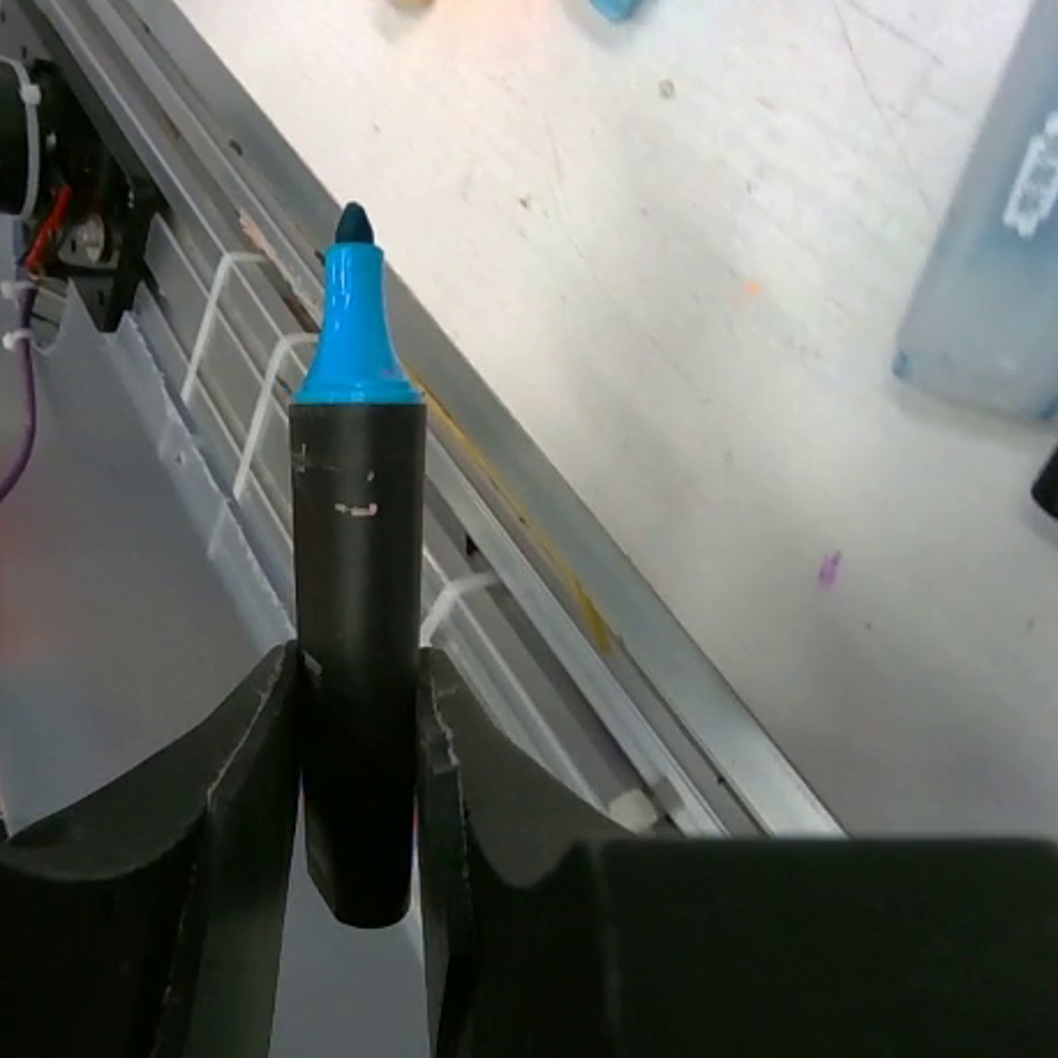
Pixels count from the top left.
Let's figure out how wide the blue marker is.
0.7 in.

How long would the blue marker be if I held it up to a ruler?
4.1 in.

